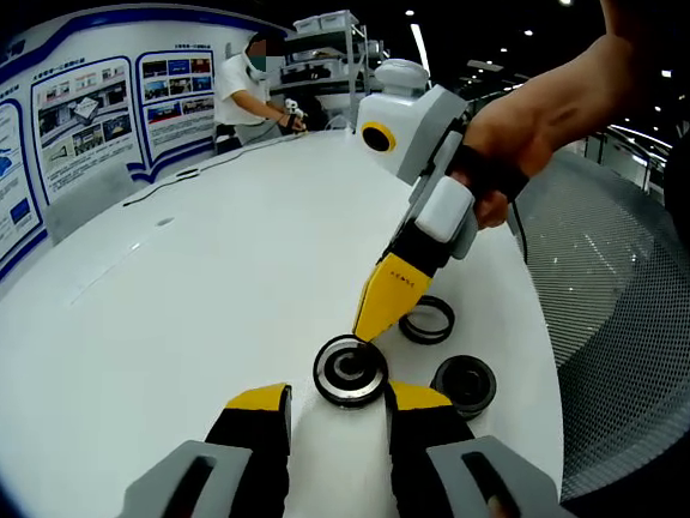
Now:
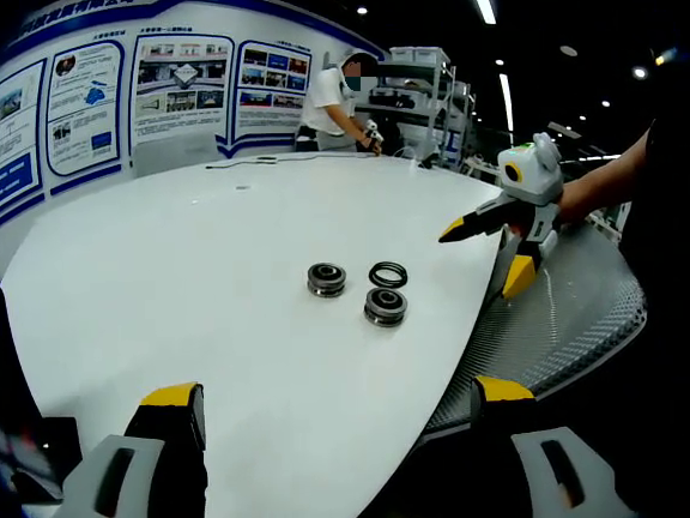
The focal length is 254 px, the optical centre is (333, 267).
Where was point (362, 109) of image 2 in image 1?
[276, 92]
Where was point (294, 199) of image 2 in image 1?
[232, 220]
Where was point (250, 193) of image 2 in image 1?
[175, 225]
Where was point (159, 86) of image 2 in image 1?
[63, 131]
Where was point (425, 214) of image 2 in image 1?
[401, 190]
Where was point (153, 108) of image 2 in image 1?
[62, 156]
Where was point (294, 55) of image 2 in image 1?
[194, 56]
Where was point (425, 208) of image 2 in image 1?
[395, 182]
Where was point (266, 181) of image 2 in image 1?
[192, 203]
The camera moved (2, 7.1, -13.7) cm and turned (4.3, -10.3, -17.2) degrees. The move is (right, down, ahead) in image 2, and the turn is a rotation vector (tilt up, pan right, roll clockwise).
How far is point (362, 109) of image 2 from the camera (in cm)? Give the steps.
In image 1: (276, 92)
Lens distortion: too large to triangulate
Estimated depth ≈ 252.5 cm
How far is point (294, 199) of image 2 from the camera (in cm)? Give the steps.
In image 1: (232, 220)
Lens distortion: too large to triangulate
Estimated depth ≈ 55.7 cm
